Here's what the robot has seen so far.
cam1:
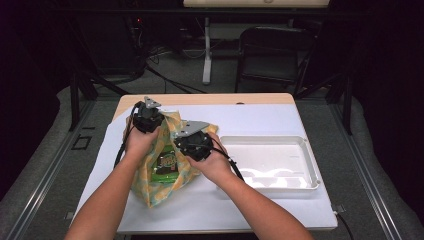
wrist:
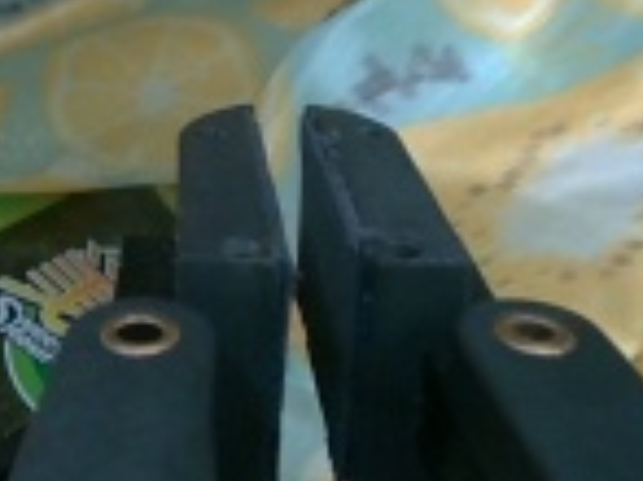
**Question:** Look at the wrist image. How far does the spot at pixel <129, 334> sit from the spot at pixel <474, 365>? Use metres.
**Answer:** 0.025

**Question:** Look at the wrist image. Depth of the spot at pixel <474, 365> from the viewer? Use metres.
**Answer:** 0.071

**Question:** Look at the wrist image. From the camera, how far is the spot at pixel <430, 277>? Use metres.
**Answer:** 0.077

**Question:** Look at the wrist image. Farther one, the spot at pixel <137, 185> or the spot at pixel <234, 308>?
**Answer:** spot at pixel <137, 185>

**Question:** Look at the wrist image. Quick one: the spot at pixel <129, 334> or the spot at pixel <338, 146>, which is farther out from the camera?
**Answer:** spot at pixel <338, 146>

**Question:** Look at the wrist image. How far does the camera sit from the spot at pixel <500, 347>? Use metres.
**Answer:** 0.072

